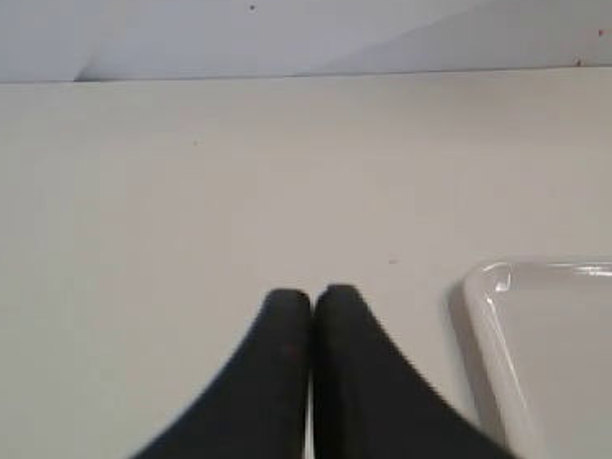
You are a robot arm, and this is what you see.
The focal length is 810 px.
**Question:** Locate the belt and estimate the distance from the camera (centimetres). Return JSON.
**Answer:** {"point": null, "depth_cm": null}

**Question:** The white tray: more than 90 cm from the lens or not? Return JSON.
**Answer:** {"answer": false}

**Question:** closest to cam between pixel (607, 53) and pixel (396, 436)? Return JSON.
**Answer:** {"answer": "pixel (396, 436)"}

